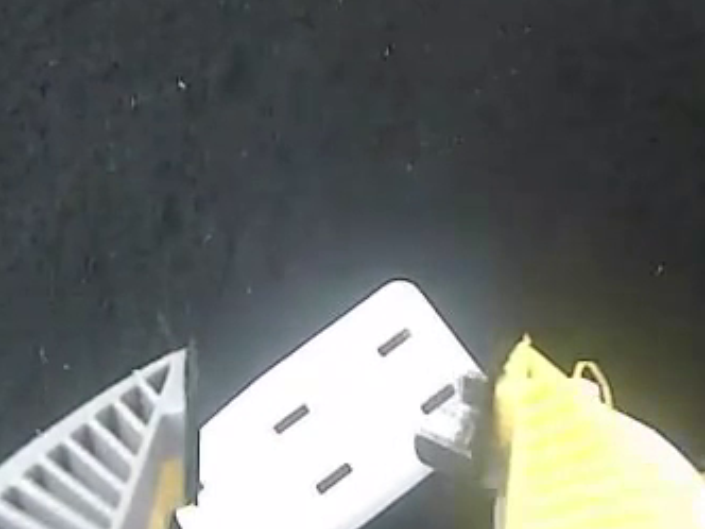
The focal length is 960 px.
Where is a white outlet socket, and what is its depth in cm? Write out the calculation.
Pixel: (319, 462)
Opposite edges: (269, 367), (378, 515)
Apparent size = sqrt((378 - 269)**2 + (515 - 367)**2) = 184 px
Real size ~ 3.1 cm
Depth = focal length * real size / apparent size = 960 * 3.1 / 184 = 16.2 cm
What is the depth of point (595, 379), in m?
0.182
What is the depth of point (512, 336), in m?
0.185
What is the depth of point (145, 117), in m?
0.195
